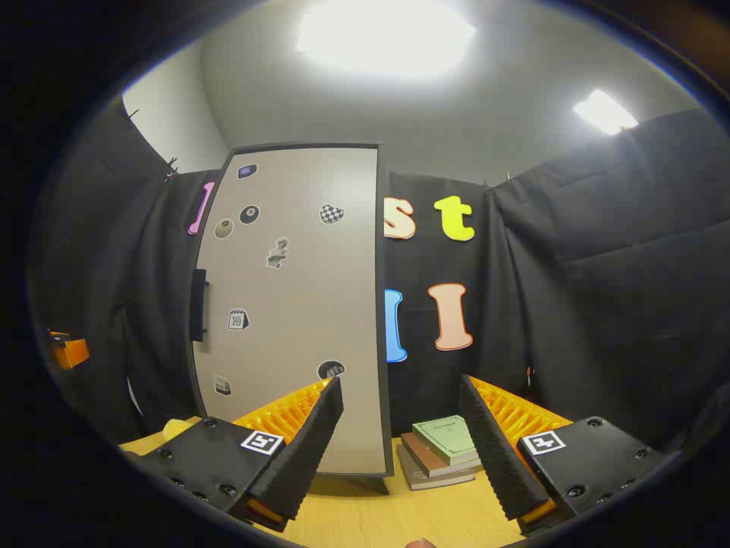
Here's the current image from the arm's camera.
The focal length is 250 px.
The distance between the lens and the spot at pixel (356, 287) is 0.424 meters.
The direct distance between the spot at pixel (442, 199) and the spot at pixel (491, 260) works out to 0.497 meters.
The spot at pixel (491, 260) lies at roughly 1.014 meters from the camera.
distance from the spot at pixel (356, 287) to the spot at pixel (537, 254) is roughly 0.810 meters
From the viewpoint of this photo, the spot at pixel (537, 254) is 0.798 meters away.
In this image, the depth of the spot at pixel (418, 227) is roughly 1.172 meters.
